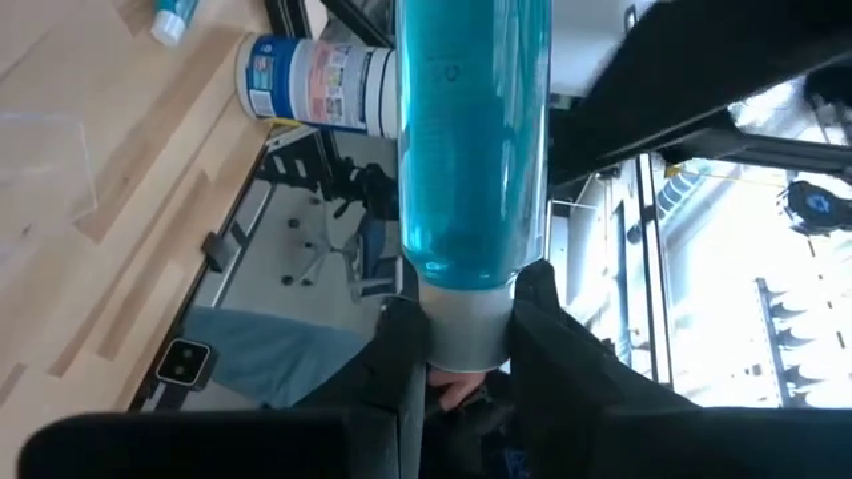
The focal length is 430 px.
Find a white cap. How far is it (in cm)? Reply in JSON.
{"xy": [466, 326], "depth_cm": 9.4}
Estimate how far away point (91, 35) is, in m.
0.319
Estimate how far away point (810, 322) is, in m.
2.066
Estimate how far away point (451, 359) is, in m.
0.097
